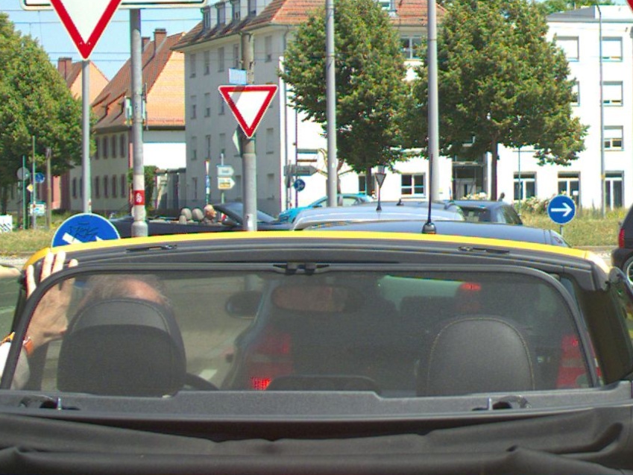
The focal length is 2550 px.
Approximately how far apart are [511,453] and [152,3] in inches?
869

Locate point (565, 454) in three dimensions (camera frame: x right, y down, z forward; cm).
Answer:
(37, 32, 377)

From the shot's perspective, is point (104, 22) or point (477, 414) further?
point (104, 22)

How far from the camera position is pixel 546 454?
12.2 ft

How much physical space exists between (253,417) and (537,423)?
1.68ft

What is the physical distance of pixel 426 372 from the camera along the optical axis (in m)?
4.64

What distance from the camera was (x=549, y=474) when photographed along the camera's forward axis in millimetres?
3687

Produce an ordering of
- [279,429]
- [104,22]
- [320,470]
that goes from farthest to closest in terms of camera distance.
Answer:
[104,22], [279,429], [320,470]

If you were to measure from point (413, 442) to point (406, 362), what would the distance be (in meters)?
0.83

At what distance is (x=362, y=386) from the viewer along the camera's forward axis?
4.65m

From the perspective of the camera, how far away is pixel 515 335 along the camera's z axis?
4.63 metres

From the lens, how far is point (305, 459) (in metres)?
3.77

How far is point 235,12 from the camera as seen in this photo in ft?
83.8

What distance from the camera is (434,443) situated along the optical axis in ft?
12.5

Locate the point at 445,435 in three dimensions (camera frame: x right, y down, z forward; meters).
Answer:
(0.19, 0.29, 3.81)

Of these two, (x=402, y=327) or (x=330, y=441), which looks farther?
(x=402, y=327)

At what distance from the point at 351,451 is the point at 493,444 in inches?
8.3

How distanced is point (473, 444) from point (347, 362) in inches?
34.0

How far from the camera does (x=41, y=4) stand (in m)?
25.0

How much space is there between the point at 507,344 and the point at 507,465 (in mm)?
911

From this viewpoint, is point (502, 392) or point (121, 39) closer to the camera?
point (502, 392)

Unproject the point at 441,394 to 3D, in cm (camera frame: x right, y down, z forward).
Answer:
(23, 28, 463)

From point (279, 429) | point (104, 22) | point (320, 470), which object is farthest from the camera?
point (104, 22)
